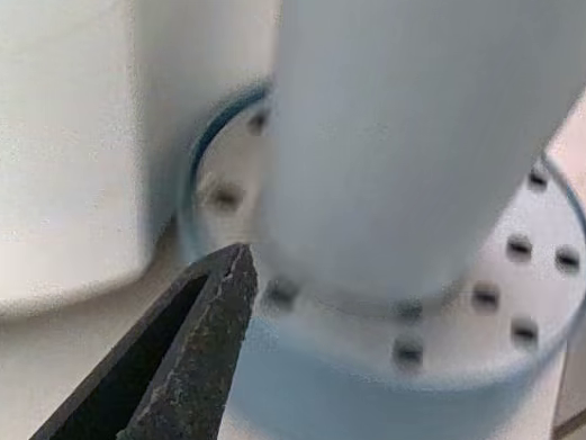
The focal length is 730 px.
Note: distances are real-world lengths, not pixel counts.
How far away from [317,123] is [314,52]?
0.051 feet

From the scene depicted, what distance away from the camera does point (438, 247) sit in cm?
17.5

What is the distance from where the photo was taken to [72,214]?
201mm

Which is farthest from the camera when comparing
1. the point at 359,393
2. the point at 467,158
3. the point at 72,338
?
the point at 72,338

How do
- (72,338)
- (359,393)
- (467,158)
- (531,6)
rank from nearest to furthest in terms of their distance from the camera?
(531,6)
(467,158)
(359,393)
(72,338)

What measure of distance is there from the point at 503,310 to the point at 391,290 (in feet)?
0.124

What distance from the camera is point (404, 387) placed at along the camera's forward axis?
0.182m

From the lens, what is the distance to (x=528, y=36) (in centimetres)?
12.6

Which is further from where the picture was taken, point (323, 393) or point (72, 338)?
point (72, 338)

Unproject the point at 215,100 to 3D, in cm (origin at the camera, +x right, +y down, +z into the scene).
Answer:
(-2.0, -3.3, 21.8)

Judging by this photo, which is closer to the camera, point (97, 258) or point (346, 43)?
point (346, 43)

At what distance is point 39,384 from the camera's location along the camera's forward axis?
23.3 cm

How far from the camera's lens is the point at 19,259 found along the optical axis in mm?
206

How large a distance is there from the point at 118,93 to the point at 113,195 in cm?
3.1

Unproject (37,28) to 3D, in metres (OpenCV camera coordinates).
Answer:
(-0.048, -0.037, 0.165)

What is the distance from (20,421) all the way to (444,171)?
14.5 cm

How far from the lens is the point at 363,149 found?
6.21 inches

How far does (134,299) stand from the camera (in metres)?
0.255

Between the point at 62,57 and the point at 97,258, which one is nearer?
the point at 62,57

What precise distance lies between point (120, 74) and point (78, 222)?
44 mm

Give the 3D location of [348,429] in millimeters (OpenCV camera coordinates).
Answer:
(15, 57, 198)

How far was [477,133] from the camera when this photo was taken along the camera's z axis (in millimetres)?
146
